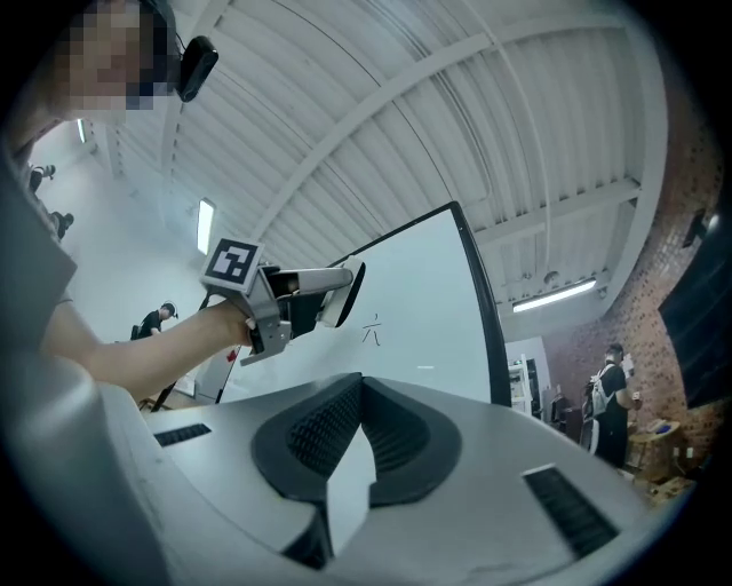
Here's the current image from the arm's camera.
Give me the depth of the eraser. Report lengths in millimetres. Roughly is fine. about 247 mm
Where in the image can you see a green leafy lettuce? no green leafy lettuce in this image
